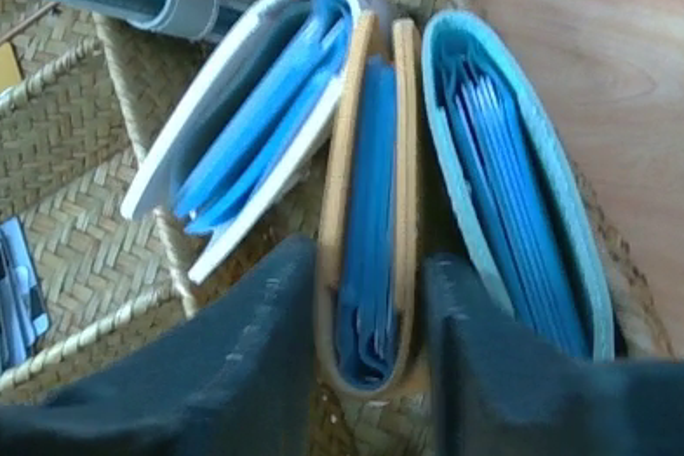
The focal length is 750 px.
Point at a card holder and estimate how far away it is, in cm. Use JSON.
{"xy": [368, 342], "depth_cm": 12.7}
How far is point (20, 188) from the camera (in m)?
0.29
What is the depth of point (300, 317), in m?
0.12
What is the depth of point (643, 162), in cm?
22.4
